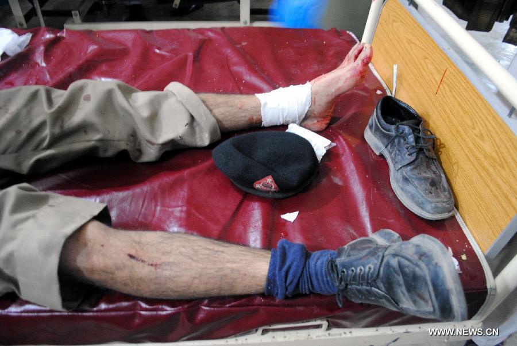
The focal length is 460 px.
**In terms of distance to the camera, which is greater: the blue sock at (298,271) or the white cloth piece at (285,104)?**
Probably the white cloth piece.

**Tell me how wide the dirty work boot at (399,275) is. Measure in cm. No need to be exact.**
11 cm, roughly.

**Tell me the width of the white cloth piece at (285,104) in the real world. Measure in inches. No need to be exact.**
It measures about 3 in.

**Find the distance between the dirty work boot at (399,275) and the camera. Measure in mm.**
The depth is 691 mm.

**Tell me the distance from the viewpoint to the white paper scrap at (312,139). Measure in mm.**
Its depth is about 981 mm.

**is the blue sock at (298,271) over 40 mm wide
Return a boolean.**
True

